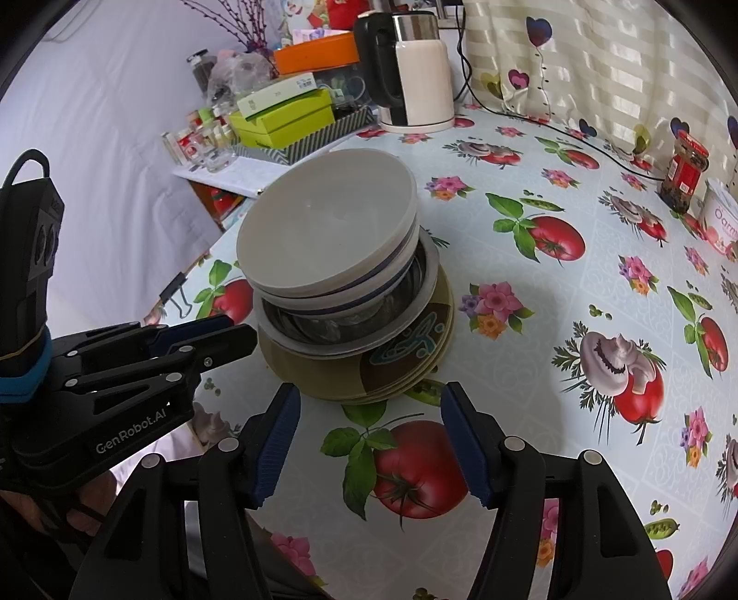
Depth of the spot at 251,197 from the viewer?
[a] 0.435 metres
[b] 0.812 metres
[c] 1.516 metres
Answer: a
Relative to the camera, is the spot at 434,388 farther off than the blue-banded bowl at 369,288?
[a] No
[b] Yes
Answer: b
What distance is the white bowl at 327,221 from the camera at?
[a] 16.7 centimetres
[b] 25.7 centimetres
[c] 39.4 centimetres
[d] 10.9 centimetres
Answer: a
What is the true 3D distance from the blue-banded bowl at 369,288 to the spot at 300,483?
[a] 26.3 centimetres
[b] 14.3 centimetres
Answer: b
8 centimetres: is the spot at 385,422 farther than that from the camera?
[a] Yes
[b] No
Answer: a
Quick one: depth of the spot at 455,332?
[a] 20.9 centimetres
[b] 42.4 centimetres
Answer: a
